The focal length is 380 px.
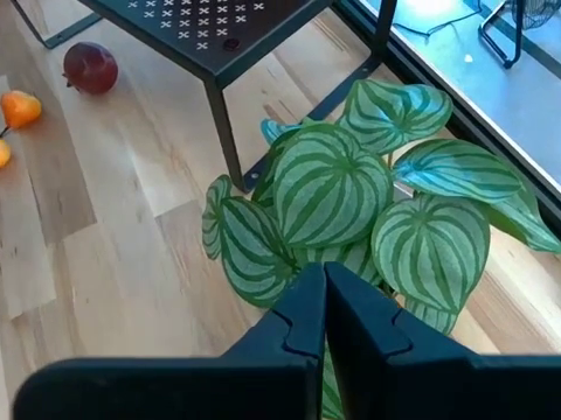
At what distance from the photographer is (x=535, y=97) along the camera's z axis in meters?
1.480

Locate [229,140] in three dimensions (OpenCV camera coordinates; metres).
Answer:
(-0.035, -0.049, 0.267)

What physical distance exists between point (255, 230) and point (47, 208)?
0.222m

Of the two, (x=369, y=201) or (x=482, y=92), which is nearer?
(x=369, y=201)

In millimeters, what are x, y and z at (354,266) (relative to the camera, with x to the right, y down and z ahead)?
(36, 27, 181)

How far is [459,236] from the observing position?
17.1cm

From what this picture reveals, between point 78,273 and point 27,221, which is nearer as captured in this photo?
point 78,273

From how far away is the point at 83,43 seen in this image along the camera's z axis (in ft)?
1.224

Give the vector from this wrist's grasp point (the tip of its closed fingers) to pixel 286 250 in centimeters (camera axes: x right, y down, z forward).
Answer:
(-1.1, 0.3, 9.5)

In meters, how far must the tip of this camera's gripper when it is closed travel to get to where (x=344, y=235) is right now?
0.071

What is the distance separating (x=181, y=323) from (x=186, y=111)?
0.210 meters

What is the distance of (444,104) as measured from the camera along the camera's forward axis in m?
0.179

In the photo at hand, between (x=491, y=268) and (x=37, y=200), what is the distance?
38.3 centimetres

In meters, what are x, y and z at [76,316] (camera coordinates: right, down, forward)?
(-0.152, 0.080, 0.287)

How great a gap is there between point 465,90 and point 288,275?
159.8 cm

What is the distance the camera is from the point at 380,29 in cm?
37.1

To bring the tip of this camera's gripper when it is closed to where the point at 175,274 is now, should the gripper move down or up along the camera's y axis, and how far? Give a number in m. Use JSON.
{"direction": "down", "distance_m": 0.032}

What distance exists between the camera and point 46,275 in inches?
11.94

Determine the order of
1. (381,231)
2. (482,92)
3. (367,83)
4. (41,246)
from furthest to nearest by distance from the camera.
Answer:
(482,92), (41,246), (367,83), (381,231)

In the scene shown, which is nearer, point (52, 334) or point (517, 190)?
point (517, 190)

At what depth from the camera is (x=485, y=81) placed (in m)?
1.534

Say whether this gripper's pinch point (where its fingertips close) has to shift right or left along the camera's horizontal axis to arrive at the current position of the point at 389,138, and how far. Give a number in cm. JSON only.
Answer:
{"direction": "right", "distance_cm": 3.7}

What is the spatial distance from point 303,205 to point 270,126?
7.8 cm

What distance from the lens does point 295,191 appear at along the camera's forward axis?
18.0cm

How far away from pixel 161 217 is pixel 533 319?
29.8 cm

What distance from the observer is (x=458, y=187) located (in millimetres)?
168

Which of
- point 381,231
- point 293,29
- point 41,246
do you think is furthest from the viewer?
point 41,246
